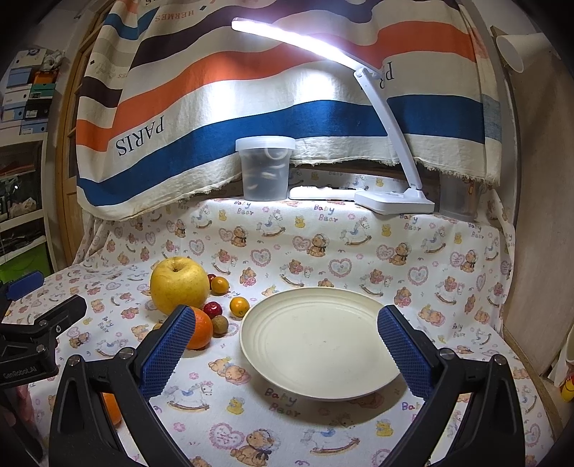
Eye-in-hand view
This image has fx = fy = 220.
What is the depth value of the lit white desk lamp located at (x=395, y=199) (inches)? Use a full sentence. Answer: In camera coordinates, the lit white desk lamp located at (x=395, y=199) has a depth of 11.6in.
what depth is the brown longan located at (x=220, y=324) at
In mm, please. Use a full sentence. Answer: The distance from the camera to the brown longan located at (x=220, y=324) is 248mm.
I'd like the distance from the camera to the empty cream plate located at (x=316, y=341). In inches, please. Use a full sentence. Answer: Looking through the camera, the empty cream plate located at (x=316, y=341) is about 9.4in away.
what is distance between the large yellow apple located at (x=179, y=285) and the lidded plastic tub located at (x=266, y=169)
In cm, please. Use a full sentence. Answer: A string stretched from the large yellow apple located at (x=179, y=285) to the lidded plastic tub located at (x=266, y=169) would measure 22.0cm.
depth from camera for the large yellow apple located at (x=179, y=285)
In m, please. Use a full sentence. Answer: The depth of the large yellow apple located at (x=179, y=285) is 0.252m.
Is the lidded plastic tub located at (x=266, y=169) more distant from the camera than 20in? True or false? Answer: False
